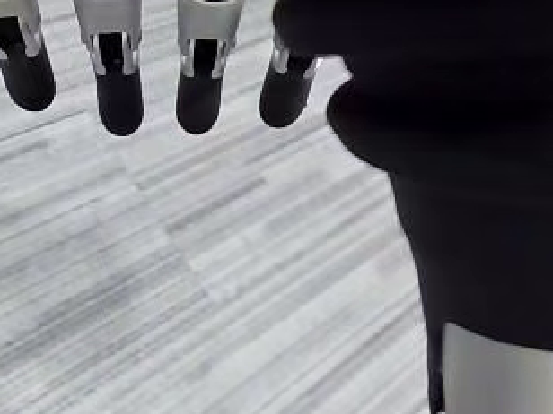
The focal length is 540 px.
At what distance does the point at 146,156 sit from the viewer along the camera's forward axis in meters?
0.703

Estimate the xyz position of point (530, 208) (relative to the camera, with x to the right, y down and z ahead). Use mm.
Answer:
(34, 0, 76)

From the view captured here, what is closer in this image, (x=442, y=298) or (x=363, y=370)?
(x=442, y=298)

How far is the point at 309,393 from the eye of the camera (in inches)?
25.87

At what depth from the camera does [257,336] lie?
66.0 centimetres

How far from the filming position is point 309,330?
693mm

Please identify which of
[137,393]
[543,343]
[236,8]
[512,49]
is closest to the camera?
[512,49]

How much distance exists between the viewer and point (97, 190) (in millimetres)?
653

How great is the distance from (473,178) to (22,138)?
2.187 ft

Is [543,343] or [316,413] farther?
[316,413]

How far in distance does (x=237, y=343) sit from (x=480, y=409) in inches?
21.79

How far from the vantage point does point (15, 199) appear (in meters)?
0.606

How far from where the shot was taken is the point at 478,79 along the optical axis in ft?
0.216

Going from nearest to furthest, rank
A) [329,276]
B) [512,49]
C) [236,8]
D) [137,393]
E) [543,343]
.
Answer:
[512,49] → [543,343] → [236,8] → [137,393] → [329,276]

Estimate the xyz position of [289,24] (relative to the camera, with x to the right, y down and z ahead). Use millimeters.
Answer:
(1, -22, 66)

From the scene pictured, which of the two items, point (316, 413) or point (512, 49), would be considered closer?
point (512, 49)

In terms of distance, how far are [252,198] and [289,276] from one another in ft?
0.391

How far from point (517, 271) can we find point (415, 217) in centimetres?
1.7

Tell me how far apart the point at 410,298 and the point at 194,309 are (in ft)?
1.032

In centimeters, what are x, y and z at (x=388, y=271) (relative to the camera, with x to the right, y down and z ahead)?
(15.5, 9.2, 78.3)

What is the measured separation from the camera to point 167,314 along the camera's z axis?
2.051 ft

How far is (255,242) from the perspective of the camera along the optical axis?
0.715 m
